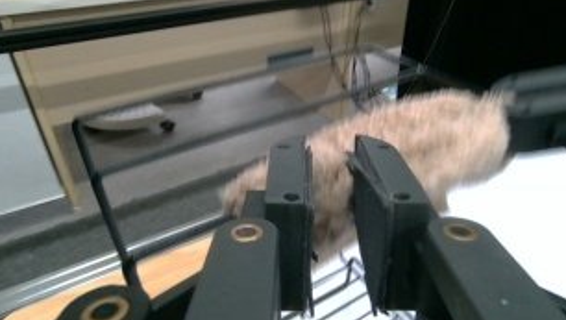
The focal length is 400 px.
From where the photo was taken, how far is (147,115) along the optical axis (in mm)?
1722

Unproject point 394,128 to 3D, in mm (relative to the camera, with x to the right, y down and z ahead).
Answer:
(35, -10, 125)

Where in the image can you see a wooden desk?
(174,36)

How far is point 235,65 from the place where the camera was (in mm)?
1477

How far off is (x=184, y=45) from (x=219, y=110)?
67.4 cm

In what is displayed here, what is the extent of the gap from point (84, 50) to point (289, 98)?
1098 millimetres

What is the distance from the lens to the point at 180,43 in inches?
52.25

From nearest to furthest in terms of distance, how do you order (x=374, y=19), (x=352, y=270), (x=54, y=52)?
(x=352, y=270), (x=54, y=52), (x=374, y=19)

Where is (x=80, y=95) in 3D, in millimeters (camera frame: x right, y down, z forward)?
(-634, -203, 1247)

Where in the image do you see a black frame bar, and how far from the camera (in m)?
[126,24], 0.895 m

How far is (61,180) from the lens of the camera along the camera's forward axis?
1332 millimetres

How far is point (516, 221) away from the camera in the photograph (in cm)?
51.3

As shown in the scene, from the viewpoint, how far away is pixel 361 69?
183.9cm

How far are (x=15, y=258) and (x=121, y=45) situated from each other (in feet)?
2.369

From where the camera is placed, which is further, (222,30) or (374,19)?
(374,19)

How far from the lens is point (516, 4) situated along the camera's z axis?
1382mm

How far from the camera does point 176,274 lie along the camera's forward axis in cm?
46.3

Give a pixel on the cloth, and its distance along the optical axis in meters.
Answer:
(428, 137), 0.126 meters

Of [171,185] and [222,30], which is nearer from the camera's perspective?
[222,30]

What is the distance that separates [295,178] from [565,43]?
1.544m
